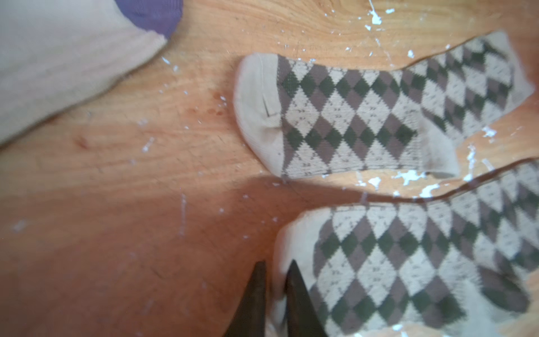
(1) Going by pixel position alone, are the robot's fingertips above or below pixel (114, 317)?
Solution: Above
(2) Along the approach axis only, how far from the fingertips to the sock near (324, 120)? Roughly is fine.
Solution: 3 in
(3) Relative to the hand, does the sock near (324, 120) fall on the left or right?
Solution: Right
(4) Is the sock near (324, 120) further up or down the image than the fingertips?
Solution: Up
